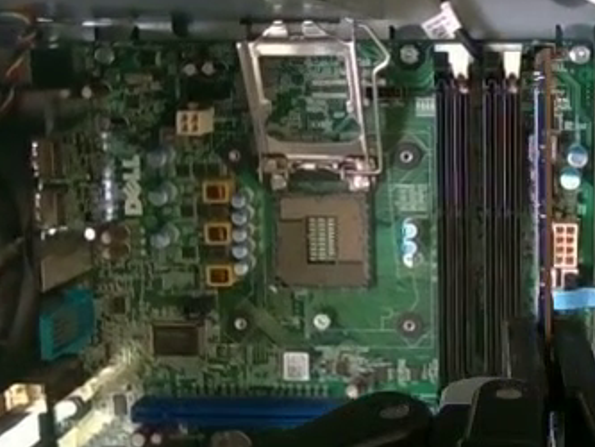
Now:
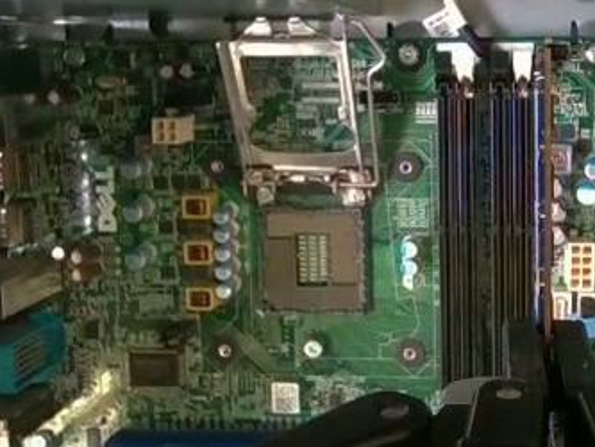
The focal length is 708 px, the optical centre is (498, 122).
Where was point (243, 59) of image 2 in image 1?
[261, 58]
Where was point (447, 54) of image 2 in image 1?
[444, 54]
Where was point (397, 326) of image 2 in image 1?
[398, 301]
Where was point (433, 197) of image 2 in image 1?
[431, 183]
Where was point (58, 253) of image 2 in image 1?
[89, 233]
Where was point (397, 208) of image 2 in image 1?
[398, 193]
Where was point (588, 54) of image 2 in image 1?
[571, 54]
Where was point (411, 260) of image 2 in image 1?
[411, 240]
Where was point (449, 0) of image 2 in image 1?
[446, 6]
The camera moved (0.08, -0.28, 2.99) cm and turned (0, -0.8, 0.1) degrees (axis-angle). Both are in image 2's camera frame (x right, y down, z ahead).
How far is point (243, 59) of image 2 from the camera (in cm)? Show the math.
Same point in image 1: (261, 58)
Lens distortion: small
Without the rotation = (261, 58) rotated by (0, 0.8, -0.1) degrees = (272, 59)
Shift in x = 272 - 243 = 29 px
Pixels from centre = 272 - 498 = -226 px
Depth = (focal length * move right - pixels from centre * move ahead) / shift = (708 * 0.08 - (-226) * 2.99) / 29 = (56.64 - (-675.74)) / 29 = 732.38 / 29 = 25.3 cm
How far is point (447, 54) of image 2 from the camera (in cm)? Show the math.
Same point in image 1: (444, 54)
Lens distortion: small
Without the rotation = (444, 54) rotated by (0, 0.8, -0.1) degrees = (454, 54)
Shift in x = 454 - 447 = 7 px, too small to triangulate
Depth ~ 25.5 cm
